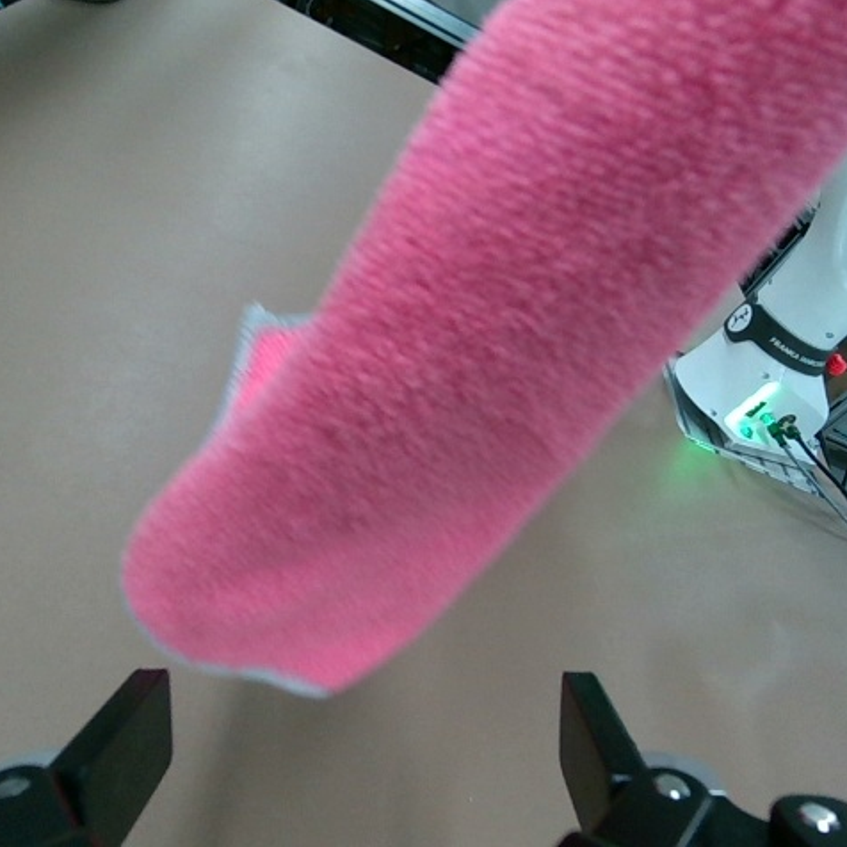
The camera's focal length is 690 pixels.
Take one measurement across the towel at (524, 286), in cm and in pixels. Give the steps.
Physical size ≈ 9.0 cm
Endpoints: (391, 176), (643, 385)
Apparent size = √((643 - 391)² + (385 - 176)²) = 327 px
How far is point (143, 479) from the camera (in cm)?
47.3
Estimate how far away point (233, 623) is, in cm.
24.1
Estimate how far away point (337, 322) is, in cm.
19.7
